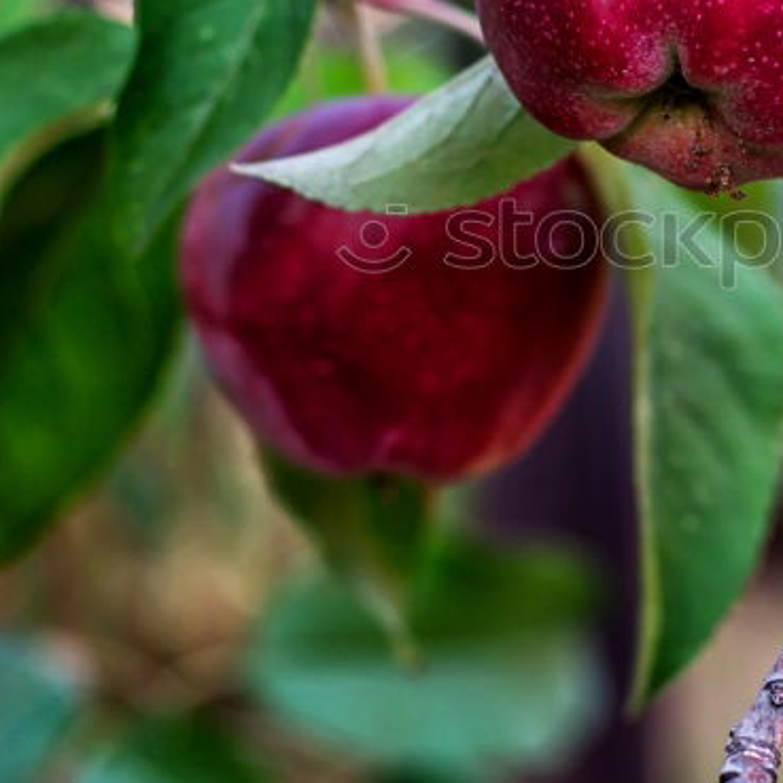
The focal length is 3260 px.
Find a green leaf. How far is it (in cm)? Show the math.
Position in the image: (701, 419)
Edge pixels: (667, 682), (701, 211)
Size in pixels = √((701 - 667)² + (682 - 211)²) = 472 px
Actual size ≈ 7.6 cm
Distance = focal length × actual size / size in pixels = 3260 × 7.6 / 472 = 52.5 cm
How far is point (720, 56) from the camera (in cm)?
43.2
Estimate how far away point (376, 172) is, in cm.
45.2
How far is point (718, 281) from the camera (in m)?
0.541
